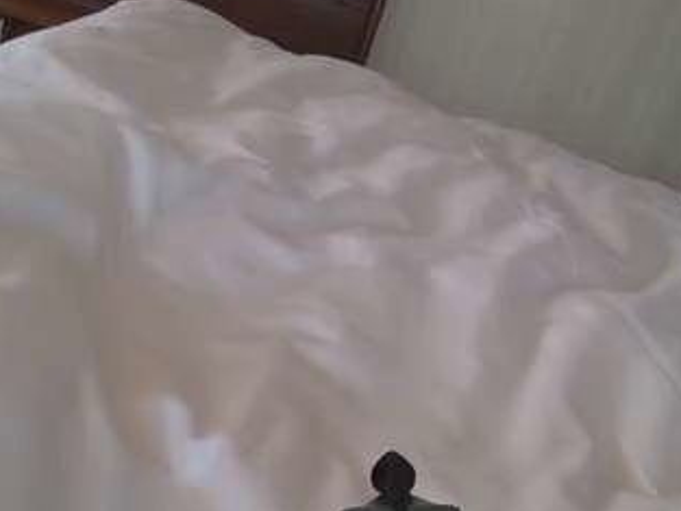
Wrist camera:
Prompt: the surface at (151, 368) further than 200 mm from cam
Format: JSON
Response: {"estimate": true}

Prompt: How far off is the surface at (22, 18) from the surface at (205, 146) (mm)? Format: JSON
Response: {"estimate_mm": 923}

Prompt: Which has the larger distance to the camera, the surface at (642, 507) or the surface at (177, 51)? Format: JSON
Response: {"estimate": "surface at (177, 51)"}

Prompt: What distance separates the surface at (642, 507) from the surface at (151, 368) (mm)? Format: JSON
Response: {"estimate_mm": 199}

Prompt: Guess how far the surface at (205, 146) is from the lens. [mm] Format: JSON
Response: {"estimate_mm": 602}

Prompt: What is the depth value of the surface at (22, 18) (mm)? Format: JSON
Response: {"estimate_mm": 1378}

